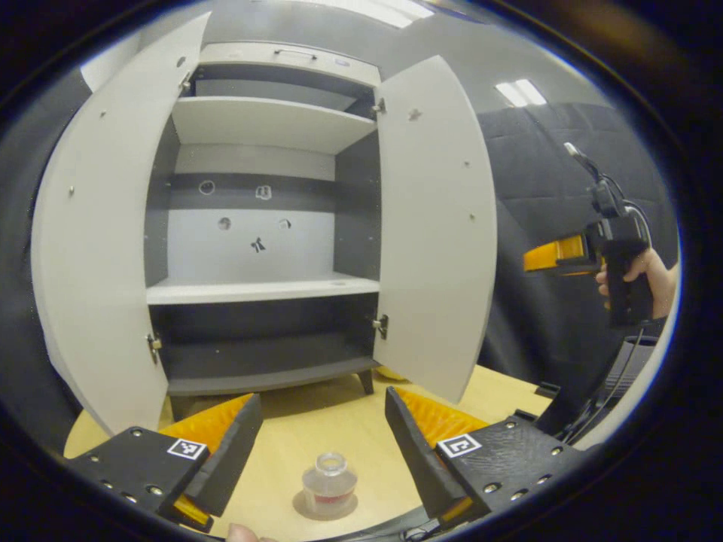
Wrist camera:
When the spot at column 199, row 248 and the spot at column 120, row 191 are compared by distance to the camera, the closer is the spot at column 120, row 191.
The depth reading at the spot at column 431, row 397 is 55.4 cm.
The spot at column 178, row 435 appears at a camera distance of 6.1 cm.
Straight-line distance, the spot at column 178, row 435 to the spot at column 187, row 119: 65.6 cm.
